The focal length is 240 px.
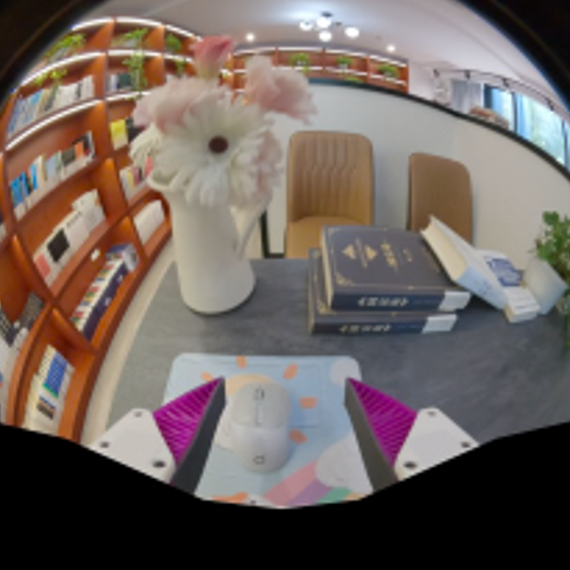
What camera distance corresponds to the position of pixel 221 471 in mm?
200

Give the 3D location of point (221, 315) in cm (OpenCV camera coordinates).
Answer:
(-9.9, 4.7, 36.7)

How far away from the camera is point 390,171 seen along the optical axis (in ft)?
3.74

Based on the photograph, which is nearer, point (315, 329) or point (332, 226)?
point (315, 329)

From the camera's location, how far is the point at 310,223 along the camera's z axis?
1.11m

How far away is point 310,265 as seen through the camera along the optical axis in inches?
16.31

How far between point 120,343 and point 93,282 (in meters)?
0.52

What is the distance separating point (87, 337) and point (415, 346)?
155.5 cm

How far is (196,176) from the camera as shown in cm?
19.6

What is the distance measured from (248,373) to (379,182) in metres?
1.26

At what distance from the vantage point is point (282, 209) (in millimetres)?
1362

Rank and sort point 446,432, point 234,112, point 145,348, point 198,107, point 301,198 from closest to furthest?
point 446,432 < point 198,107 < point 234,112 < point 145,348 < point 301,198

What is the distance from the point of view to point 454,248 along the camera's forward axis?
1.024 feet

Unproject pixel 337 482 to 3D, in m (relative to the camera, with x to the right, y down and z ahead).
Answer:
(0.058, 0.210, 0.189)

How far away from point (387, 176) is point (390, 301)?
1135 mm

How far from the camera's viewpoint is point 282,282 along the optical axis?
42.0cm

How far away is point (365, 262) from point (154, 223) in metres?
2.10

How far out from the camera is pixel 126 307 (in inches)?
53.19

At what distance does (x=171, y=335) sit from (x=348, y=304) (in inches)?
10.45

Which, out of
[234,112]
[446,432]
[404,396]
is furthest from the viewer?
[404,396]

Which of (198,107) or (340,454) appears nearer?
(198,107)

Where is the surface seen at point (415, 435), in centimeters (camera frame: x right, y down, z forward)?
(5.5, 6.3, 7.6)

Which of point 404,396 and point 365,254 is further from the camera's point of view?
point 365,254
